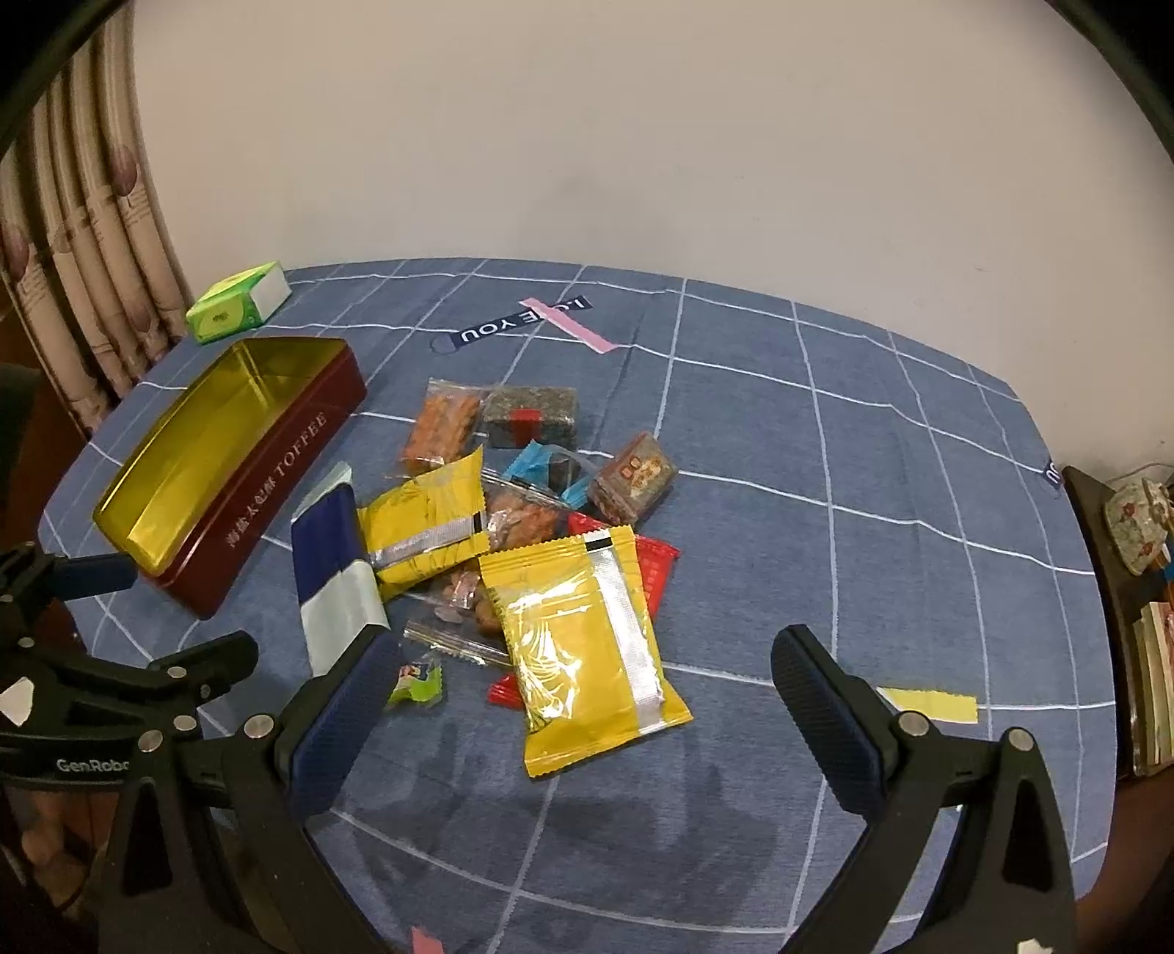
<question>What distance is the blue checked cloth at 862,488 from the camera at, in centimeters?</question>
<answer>About 28 centimeters from the camera.</answer>
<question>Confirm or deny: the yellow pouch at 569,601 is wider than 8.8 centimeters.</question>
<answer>no</answer>
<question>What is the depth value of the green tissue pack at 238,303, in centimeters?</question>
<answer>About 42 centimeters from the camera.</answer>
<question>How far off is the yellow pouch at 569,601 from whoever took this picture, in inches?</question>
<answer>Somewhere near 8 inches.</answer>
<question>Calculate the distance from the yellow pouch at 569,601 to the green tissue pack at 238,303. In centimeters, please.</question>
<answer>roughly 58 centimeters</answer>
